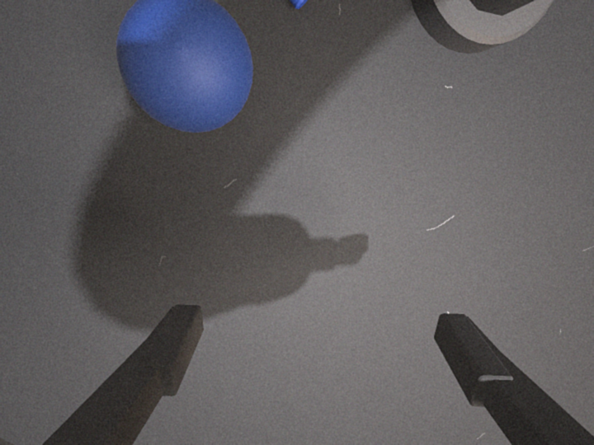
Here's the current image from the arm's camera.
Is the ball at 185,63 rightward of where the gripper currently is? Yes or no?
No.

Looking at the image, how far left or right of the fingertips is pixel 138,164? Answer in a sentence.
The horizontal offset in the image from the tool tip to pixel 138,164 is 98 millimeters left.

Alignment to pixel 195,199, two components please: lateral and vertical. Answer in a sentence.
The gripper is lined up with pixel 195,199 once it moves 70 millimeters left and 30 millimeters up.

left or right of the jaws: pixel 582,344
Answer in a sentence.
In this image, pixel 582,344 sits on the gripper's right.

